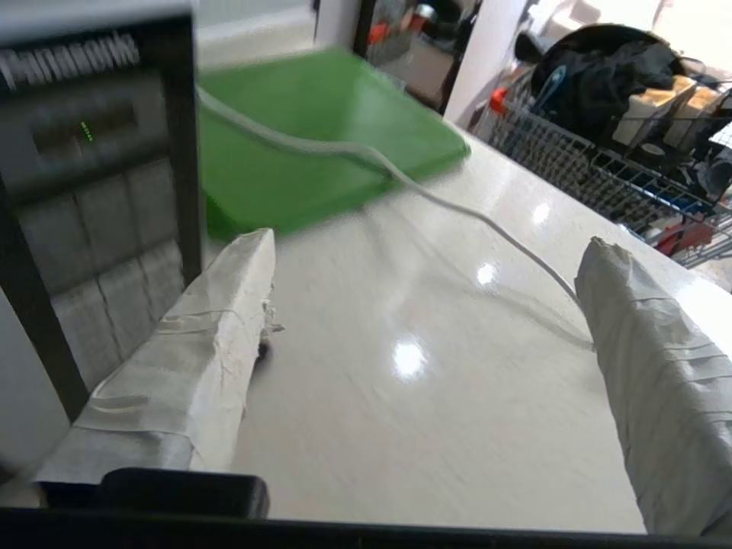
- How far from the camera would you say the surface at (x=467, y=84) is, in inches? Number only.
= 63.5
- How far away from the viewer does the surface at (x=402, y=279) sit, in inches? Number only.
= 19.7
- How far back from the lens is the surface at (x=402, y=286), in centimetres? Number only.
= 49.4
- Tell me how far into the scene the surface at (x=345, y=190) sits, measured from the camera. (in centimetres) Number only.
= 53.7
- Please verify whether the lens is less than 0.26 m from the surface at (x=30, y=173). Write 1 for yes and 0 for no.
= 1
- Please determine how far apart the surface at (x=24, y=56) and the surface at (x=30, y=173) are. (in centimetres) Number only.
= 4.2
